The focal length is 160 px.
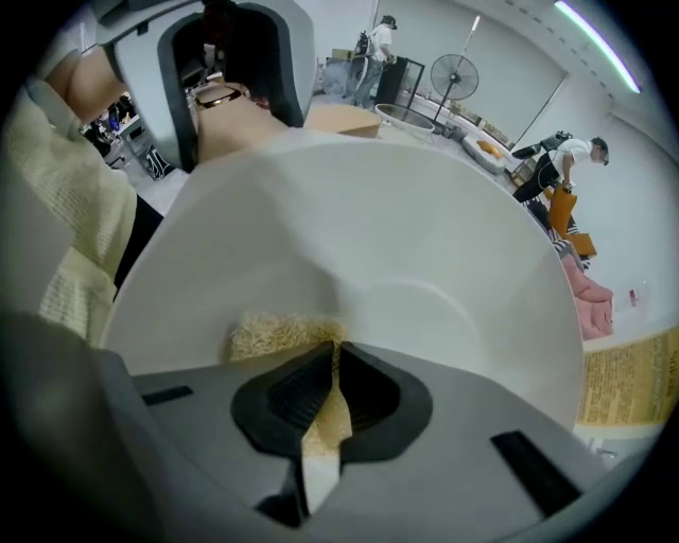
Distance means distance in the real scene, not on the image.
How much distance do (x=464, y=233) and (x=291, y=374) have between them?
0.151 metres

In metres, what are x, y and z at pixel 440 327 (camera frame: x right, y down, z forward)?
(0.092, 0.055, 0.125)

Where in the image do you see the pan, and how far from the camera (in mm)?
(424, 255), 121 mm

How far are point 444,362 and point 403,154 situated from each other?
6.58 inches

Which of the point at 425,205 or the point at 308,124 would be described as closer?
the point at 425,205

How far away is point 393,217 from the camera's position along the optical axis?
0.351 feet

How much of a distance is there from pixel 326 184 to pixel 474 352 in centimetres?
20.1

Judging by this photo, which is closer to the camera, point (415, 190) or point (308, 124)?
point (415, 190)

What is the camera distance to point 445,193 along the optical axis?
3.81 inches

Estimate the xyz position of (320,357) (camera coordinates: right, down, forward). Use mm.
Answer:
(-12, 59, 95)

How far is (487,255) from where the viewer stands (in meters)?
0.110

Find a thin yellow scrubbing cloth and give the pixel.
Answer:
(278,337)

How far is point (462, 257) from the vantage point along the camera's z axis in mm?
118

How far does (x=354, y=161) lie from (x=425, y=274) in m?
0.103

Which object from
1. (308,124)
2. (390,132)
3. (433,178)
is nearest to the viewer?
(433,178)

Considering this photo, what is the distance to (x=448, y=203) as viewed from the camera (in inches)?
3.94

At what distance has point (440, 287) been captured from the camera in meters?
0.129

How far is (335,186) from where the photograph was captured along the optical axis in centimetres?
8.6

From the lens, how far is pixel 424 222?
0.110 metres
